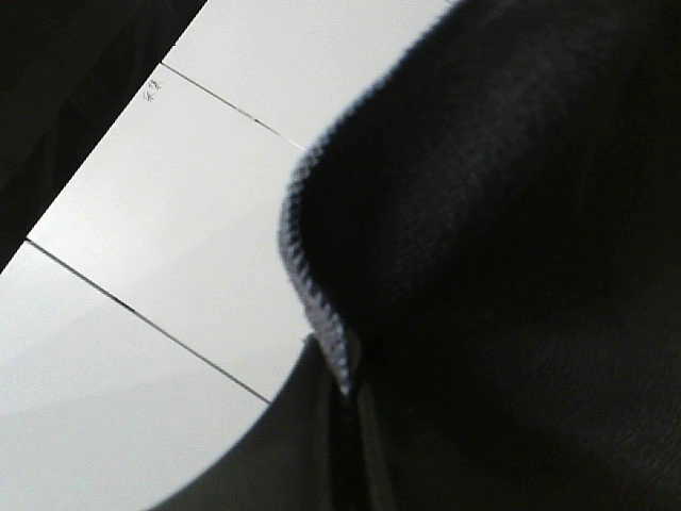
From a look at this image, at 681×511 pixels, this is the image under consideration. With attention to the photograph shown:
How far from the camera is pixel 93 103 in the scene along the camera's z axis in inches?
108.98

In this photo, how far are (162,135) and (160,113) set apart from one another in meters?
0.05

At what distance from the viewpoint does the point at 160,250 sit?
3.018 feet

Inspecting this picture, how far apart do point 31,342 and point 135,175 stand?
32.9 centimetres

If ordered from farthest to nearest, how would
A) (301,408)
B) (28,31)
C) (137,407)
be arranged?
(28,31), (137,407), (301,408)

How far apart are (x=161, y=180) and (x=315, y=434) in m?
0.94

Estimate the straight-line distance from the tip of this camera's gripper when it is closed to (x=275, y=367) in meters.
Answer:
0.78

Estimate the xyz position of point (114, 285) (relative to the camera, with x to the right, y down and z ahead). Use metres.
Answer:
(-0.383, 0.092, 0.904)

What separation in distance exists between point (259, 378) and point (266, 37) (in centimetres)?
64.0

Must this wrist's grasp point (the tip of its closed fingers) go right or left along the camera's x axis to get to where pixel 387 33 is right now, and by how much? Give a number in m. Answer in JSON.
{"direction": "right", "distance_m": 0.097}

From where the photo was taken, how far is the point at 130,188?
3.112ft

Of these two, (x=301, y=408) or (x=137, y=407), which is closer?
(x=301, y=408)

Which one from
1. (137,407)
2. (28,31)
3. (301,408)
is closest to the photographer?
(301,408)

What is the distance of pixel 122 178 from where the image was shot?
3.130 feet

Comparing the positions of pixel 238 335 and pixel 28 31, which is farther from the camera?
pixel 28 31

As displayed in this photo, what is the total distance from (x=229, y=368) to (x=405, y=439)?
841 millimetres

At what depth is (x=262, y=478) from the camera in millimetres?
65

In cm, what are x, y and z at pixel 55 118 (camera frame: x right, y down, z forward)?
(-142.6, -57.2, 267.7)

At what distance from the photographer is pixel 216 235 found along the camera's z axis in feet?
3.04

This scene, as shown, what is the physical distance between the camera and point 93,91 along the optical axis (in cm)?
275.7

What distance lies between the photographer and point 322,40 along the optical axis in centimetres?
102.7

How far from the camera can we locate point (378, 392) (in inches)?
3.49

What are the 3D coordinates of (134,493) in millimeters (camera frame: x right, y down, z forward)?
(-317, 406, 824)

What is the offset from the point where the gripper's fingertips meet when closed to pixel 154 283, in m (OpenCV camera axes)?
(-0.315, 0.057, 0.784)

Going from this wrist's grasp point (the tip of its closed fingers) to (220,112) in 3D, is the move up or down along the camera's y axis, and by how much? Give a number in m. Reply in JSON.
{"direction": "up", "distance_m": 0.257}

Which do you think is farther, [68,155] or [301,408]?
[68,155]

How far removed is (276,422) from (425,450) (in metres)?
0.02
